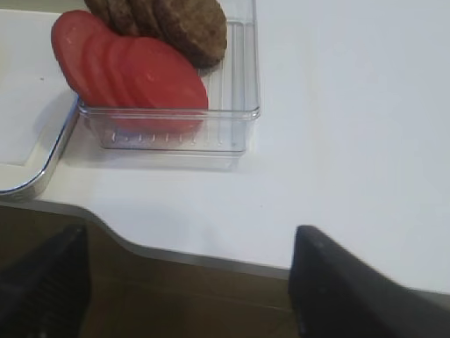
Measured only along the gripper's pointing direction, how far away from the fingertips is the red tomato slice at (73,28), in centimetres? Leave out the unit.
22.4
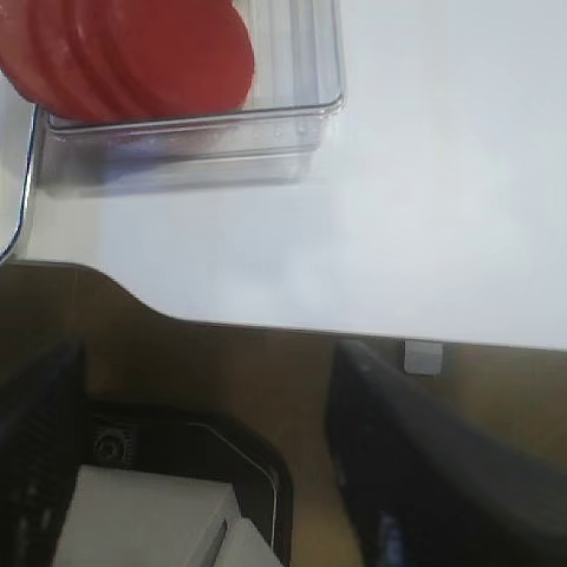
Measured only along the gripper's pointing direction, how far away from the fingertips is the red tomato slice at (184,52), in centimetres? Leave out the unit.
17.8
